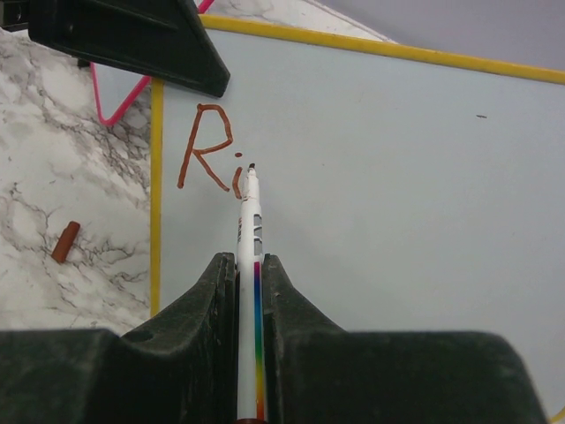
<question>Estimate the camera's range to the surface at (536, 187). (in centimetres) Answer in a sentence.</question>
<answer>The camera is separated from the surface at (536, 187) by 23 centimetres.</answer>
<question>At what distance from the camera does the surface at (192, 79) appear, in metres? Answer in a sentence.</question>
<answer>The distance between the lens and the surface at (192, 79) is 0.19 metres.</answer>
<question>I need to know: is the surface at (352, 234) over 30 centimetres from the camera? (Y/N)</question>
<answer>N.</answer>
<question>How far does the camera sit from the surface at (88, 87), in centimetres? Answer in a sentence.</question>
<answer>The surface at (88, 87) is at a depth of 45 centimetres.</answer>
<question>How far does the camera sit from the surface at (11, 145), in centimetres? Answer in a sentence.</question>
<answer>Relative to the camera, the surface at (11, 145) sits at a depth of 40 centimetres.</answer>
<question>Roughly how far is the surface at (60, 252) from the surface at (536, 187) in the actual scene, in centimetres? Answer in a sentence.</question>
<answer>From the surface at (60, 252) to the surface at (536, 187) it is 38 centimetres.</answer>
